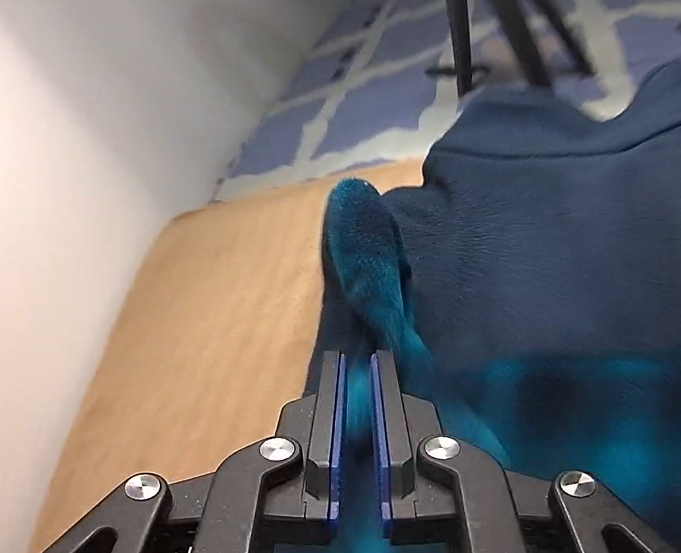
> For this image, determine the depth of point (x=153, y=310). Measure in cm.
Around 37.5 centimeters.
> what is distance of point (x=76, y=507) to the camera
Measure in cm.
28.5 centimeters.
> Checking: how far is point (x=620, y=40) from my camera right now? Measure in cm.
Point (x=620, y=40) sits about 26.9 centimeters away.
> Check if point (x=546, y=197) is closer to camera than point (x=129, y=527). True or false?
False
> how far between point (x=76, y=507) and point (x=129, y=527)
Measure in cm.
Estimated: 33.7 centimeters.
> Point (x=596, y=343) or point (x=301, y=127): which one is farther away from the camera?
point (x=301, y=127)
